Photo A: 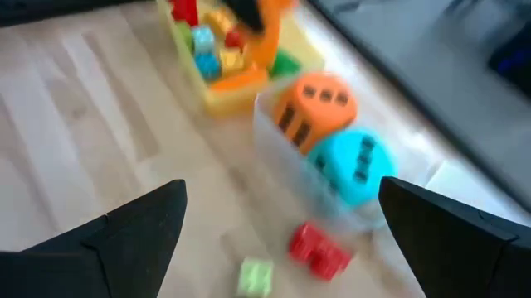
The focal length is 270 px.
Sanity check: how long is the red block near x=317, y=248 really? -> 6.2 centimeters
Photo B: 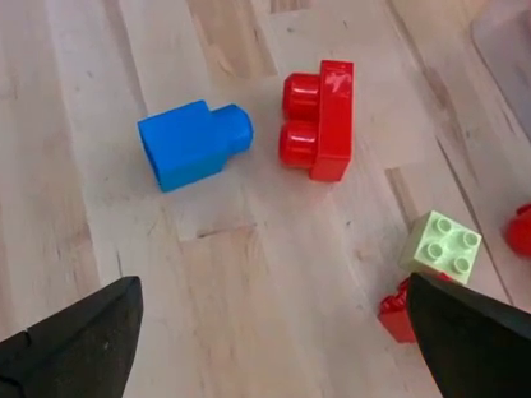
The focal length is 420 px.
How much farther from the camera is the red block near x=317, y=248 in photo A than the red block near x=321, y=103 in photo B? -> 6.6 centimeters
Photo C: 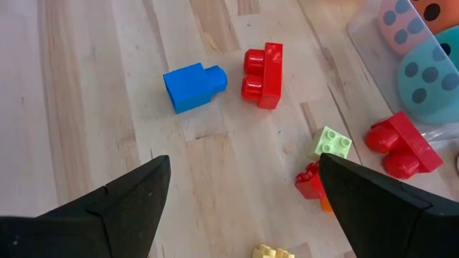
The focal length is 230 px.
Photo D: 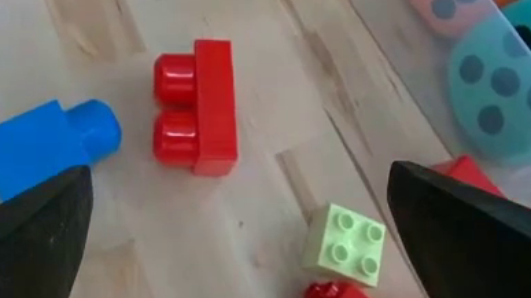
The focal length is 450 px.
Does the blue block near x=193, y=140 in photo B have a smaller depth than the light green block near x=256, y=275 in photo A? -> yes
